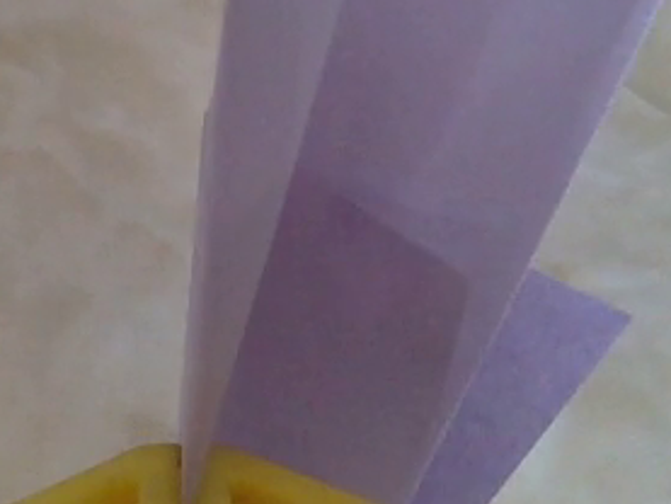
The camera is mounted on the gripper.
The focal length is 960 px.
Prompt: Nearer to camera: the spot at pixel column 209, row 483, or the spot at pixel column 85, row 25?
Response: spot at pixel column 209, row 483

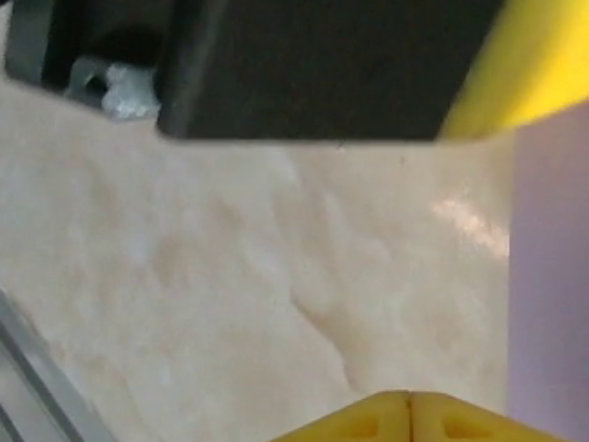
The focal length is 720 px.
Prompt: Nearer to camera: the spot at pixel column 267, row 207, or the spot at pixel column 49, row 115?
Response: spot at pixel column 267, row 207

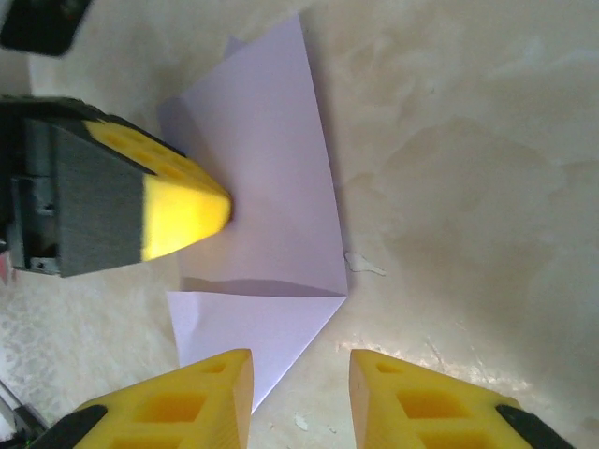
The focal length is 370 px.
Prompt: Nearer to camera: the spot at pixel column 163, row 221, or the spot at pixel column 154, row 380?
Response: spot at pixel column 154, row 380

